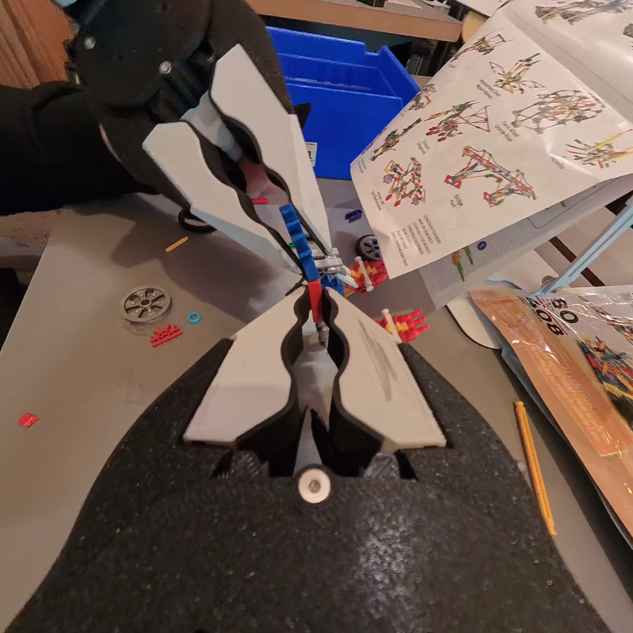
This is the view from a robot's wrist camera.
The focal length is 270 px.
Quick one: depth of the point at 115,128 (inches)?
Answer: 5.2
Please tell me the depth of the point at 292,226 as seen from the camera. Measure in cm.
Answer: 12.2
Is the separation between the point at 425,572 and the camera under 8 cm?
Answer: yes
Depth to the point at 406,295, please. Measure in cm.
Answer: 27.4
